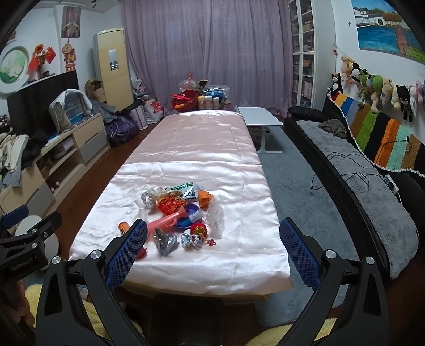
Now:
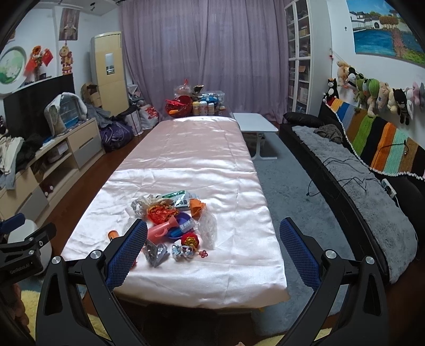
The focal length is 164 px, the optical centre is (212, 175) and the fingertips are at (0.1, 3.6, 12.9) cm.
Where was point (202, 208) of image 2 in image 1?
[210, 199]
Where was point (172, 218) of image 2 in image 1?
[181, 208]
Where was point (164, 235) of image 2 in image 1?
[173, 225]
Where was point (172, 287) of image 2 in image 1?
[182, 274]
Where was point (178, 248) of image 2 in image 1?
[187, 237]
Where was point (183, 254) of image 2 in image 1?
[192, 243]
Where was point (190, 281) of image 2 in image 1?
[198, 269]
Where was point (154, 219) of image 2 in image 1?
[164, 210]
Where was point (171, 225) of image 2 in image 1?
[181, 216]
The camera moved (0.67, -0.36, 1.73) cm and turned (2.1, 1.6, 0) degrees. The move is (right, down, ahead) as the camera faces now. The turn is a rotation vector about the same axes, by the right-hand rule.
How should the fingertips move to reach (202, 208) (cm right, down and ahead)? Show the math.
Match in image 1: (210, 199)
Lens distortion: small
Without the rotation = (210, 199) rotated by (-2.1, -1.6, 0) degrees = (205, 205)
Disparity in x = 205 − 202 = 3 px, too small to triangulate
Depth ≈ 36.9 cm
Right of the camera ≈ -2.1 cm
Down from the camera ≈ 7.6 cm
Offset = (right, down, depth) − fingertips = (-2.1, 7.6, 36.9) − (0.1, 3.6, 12.9) = (-2.2, 4.0, 24.0) cm
Would the fingertips close on that exact spot? no
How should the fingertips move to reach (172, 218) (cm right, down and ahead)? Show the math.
Match in image 1: (181, 208)
Lens distortion: small
Without the rotation = (181, 208) rotated by (-2.1, -1.6, 0) degrees = (176, 215)
Disparity in x = 176 − 172 = 4 px, too small to triangulate
Depth ≈ 32.6 cm
Right of the camera ≈ -8.3 cm
Down from the camera ≈ 8.9 cm
Offset = (right, down, depth) − fingertips = (-8.3, 8.9, 32.6) − (0.1, 3.6, 12.9) = (-8.4, 5.3, 19.7) cm
Would the fingertips close on that exact spot? no
